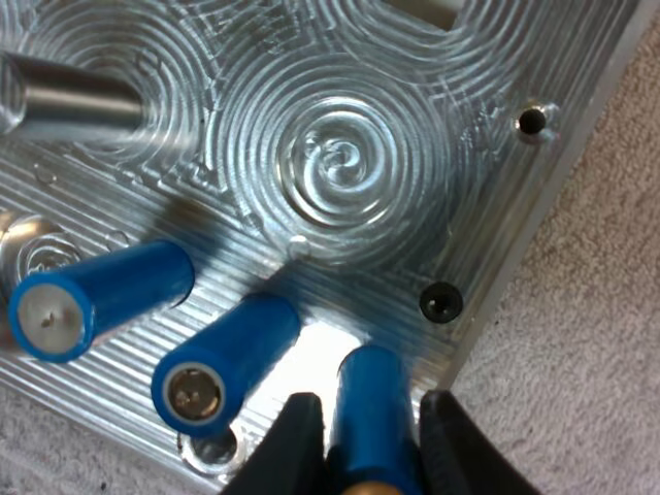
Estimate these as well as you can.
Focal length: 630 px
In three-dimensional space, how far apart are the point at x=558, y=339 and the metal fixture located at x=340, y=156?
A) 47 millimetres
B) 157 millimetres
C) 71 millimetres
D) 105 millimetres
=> D
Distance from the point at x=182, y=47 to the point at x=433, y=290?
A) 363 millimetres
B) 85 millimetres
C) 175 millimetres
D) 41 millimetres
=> B
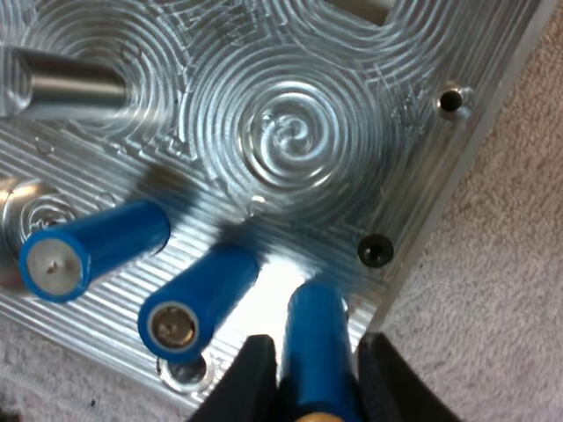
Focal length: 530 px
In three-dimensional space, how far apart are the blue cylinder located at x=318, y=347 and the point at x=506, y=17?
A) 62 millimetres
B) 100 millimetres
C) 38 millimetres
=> B
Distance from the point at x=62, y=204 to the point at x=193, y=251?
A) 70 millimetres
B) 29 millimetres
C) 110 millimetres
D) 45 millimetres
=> D
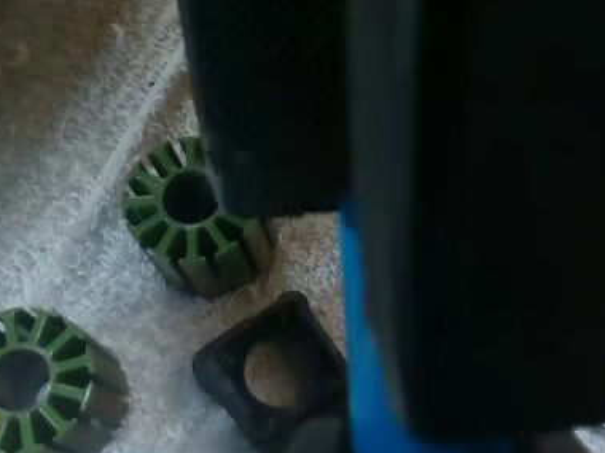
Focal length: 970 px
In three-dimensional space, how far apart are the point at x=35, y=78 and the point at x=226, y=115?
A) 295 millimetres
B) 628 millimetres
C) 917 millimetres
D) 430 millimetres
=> A
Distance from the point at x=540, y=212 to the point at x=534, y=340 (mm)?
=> 11 millimetres.
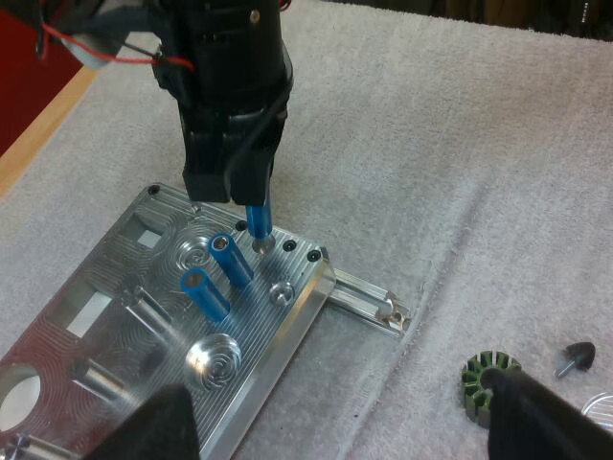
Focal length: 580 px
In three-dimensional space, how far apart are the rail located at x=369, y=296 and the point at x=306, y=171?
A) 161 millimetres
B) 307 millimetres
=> A
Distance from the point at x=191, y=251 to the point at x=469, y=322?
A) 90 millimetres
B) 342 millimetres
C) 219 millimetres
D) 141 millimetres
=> C
